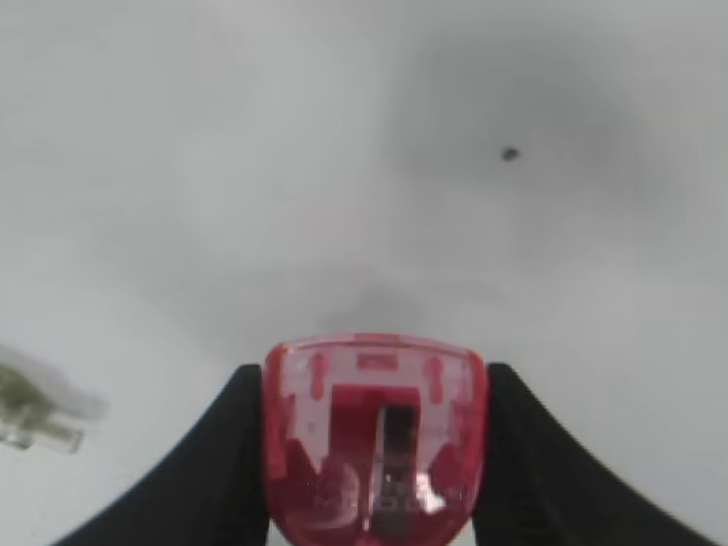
<question>Range to the red pencil sharpener at <373, 452>? (in millimeters) Digits only.</question>
<answer>104</answer>
<question>Please report the distance between the lens and the point at <432, 372>. (in millimeters) Digits only.</question>
<answer>104</answer>
<question>Give me the range from the camera to the point at <380, 159>. (in millimeters) Digits only.</question>
<answer>138</answer>
<question>Work out how far the point at <659, 290> is from the camera's viewpoint. (in millimeters) Digits only.</question>
<answer>149</answer>
<question>Looking at this photo, what's the depth of the point at <479, 293>? (in millimeters) Digits only.</question>
<answer>152</answer>
<question>Find the depth of the point at <276, 179>. (in millimeters) Digits only.</question>
<answer>142</answer>
